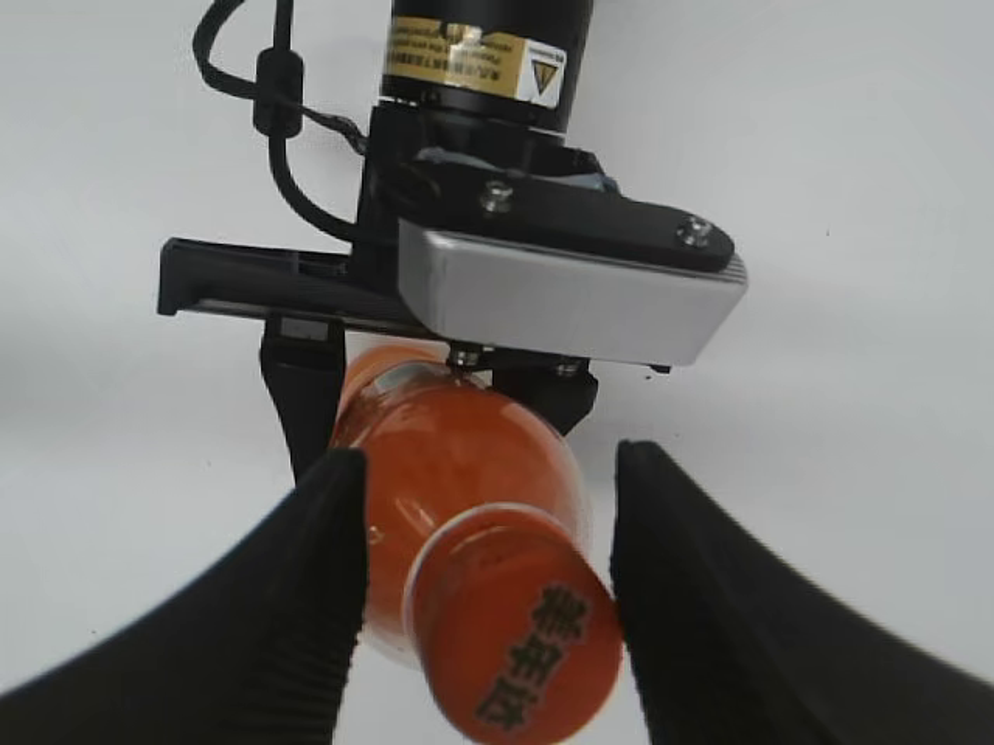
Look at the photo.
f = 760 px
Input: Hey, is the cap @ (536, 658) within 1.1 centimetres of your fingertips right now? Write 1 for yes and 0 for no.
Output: 0
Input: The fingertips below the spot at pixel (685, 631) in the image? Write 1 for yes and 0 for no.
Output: 0
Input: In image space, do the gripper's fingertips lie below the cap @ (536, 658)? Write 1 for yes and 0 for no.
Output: 0
